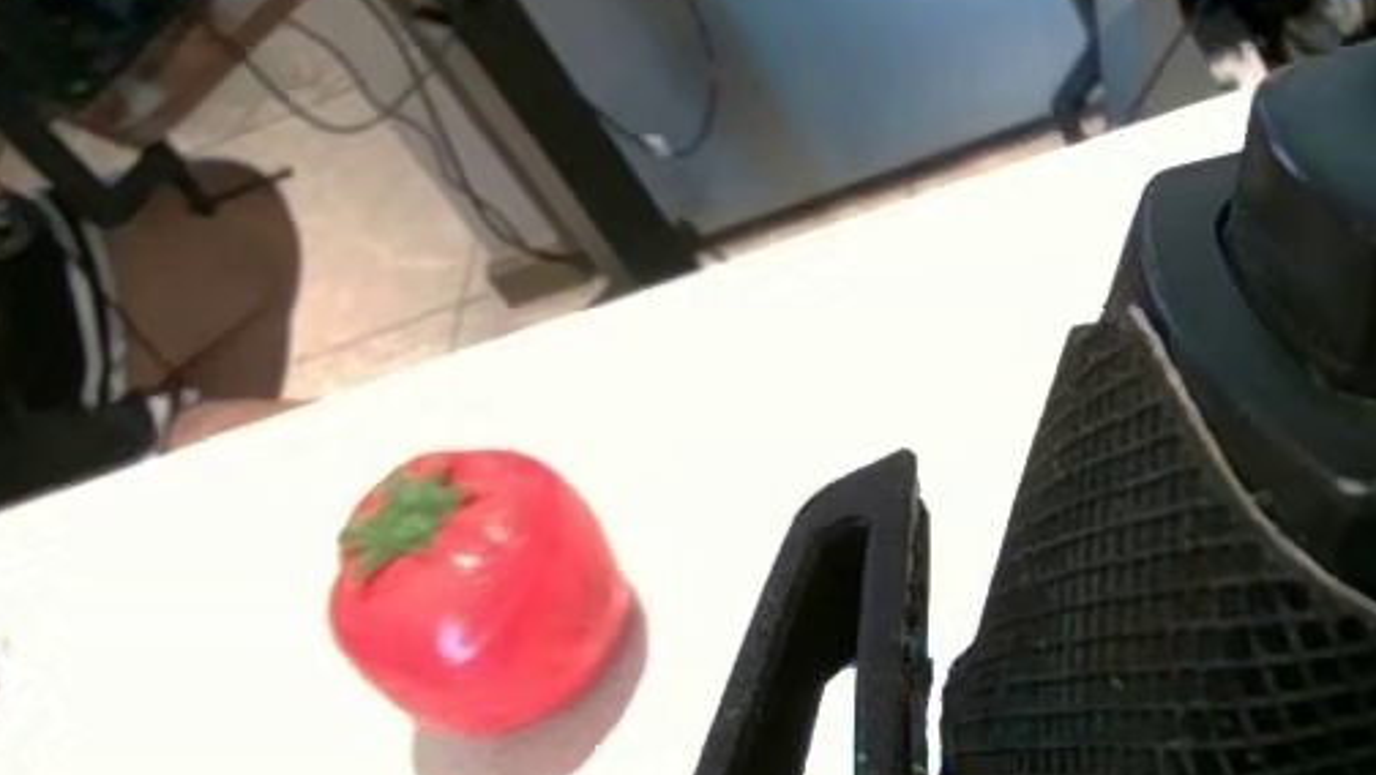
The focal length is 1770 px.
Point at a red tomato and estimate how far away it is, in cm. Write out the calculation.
Pixel: (476, 609)
Opposite edges: (374, 488), (578, 693)
Size in pixels = √((578 − 374)² + (693 − 488)²) = 289 px
Real size ≈ 7.8 cm
Distance from the camera = focal length × real size ÷ size in pixels = 1770 × 7.8 ÷ 289 = 47.8 cm
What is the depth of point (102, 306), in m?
1.153
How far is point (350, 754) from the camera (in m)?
0.515
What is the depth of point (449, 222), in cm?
208.2
